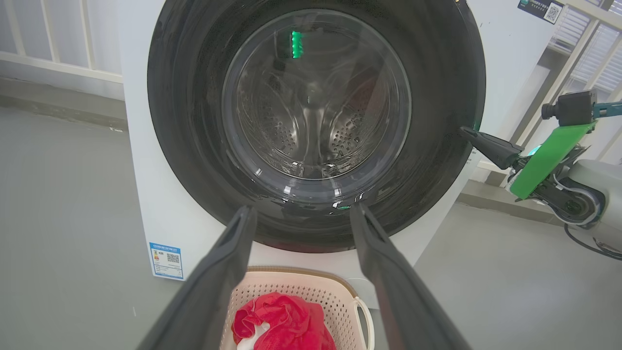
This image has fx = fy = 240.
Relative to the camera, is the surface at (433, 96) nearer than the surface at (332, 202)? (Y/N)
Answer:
Y.
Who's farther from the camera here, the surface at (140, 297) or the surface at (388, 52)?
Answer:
Probably the surface at (140, 297).
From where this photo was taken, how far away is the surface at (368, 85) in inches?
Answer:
I'd say 15 inches.
